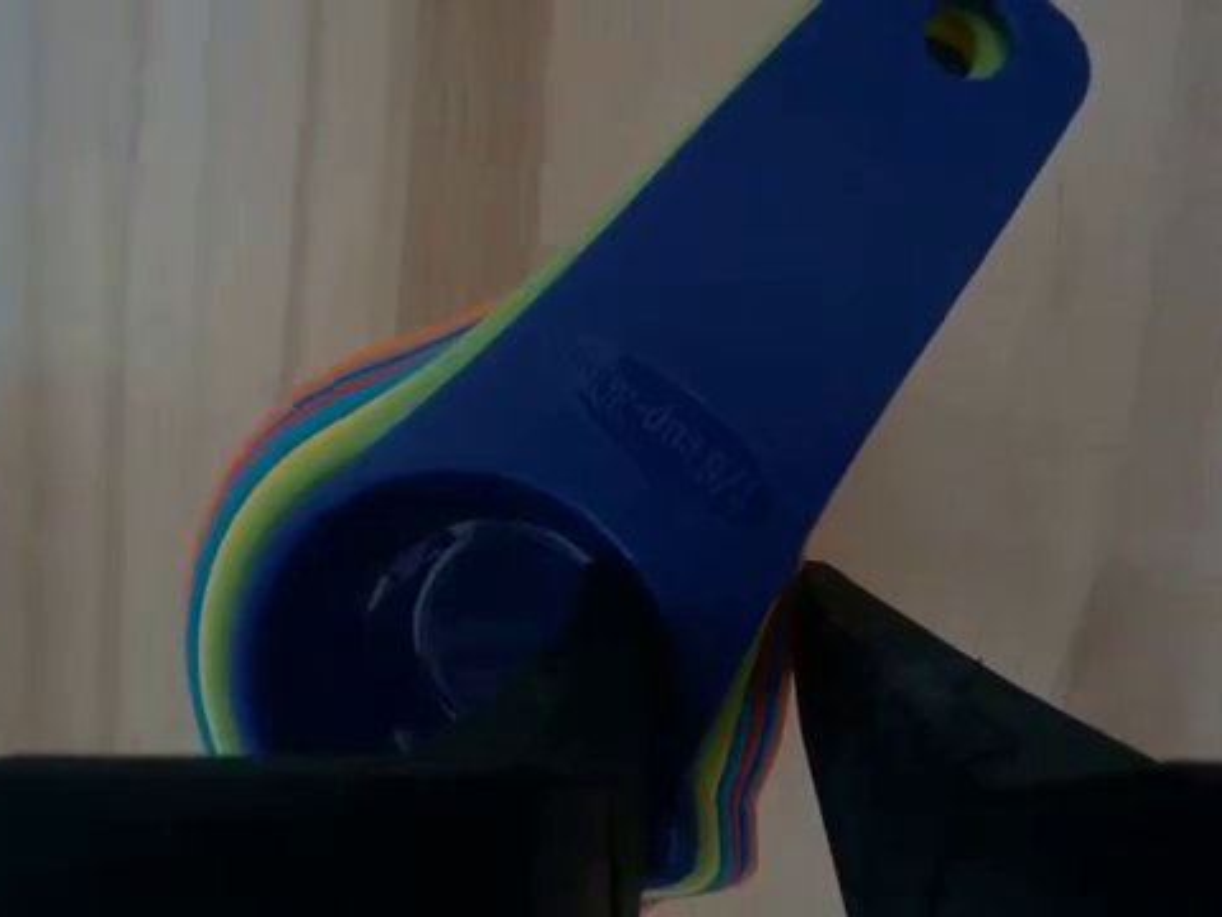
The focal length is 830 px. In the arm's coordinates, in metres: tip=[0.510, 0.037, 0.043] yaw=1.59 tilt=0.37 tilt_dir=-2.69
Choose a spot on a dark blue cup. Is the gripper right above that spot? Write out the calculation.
Dark blue cup: at (686, 434)
Spot straight below the gripper: (740, 609)
Error right in the picture ≈ -0.003 m
Error up in the picture ≈ 0.022 m
Picture right, in the arm's axes = (cos(yaw), sin(yaw)) = (cos(1.59), sin(1.59)) = (-0.019, 1.000)
Picture up, in the arm's axes = (-sin(yaw), cos(yaw)) = (-1.000, -0.019)
Move = error right × picture right + error up × picture up = -0.003 × (-0.019, 1.000) + 0.022 × (-1.000, -0.019) = (-0.022, -0.003) m
New position = tip + move = (0.510, 0.037) + (-0.022, -0.003) = (0.488, 0.034) m
Distance to move = √((-0.022)² + (-0.003)²) = 0.022 m
Lined up (within 0.02 m)? 0.022 ≥ 0.02, so no
